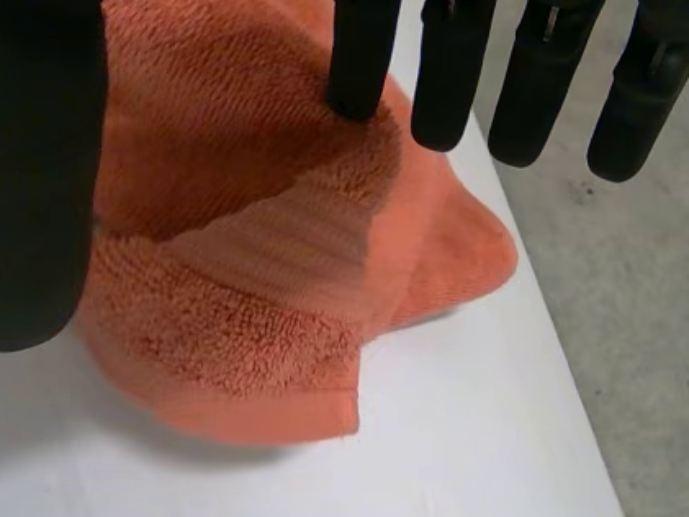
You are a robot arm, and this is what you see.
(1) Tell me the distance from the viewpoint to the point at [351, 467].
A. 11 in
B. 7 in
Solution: A.
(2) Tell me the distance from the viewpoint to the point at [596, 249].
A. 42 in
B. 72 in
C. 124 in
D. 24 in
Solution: D.
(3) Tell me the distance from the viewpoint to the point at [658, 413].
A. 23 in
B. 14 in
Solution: A.
